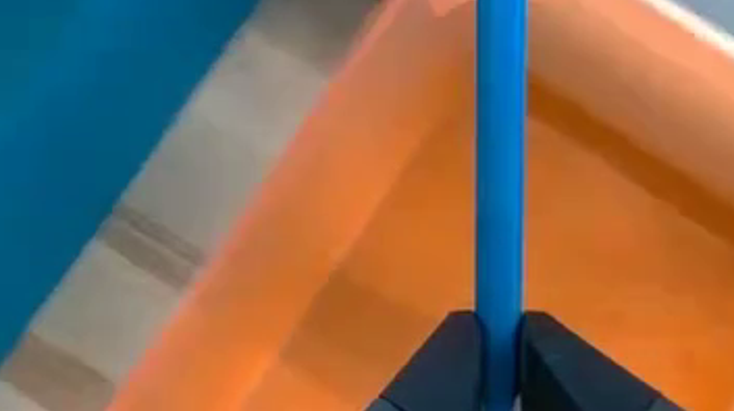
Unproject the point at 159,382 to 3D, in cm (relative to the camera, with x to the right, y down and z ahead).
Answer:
(-3.8, 3.3, 12.8)

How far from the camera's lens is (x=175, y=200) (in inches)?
7.30

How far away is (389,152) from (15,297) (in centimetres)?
9.5

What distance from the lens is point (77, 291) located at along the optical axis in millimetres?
185

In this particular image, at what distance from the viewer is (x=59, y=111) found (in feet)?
0.44

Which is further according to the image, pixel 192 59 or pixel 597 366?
pixel 192 59

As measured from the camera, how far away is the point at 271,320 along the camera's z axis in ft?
0.56

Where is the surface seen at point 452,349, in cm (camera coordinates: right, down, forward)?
(1.1, 1.9, 8.8)

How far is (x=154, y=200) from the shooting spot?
0.19m

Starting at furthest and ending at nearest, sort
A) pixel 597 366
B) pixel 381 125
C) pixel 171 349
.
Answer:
pixel 381 125, pixel 171 349, pixel 597 366

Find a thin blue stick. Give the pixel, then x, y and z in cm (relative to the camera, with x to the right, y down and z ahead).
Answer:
(504,98), at (2.1, -1.6, 10.1)

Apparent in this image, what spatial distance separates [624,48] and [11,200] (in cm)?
12.6

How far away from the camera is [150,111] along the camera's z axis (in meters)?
0.17

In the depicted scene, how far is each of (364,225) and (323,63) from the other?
0.05 metres

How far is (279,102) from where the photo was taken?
0.19 metres

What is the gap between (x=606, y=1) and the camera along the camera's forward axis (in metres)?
0.13

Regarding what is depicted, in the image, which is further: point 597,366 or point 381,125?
point 381,125

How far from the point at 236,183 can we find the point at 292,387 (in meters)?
0.06
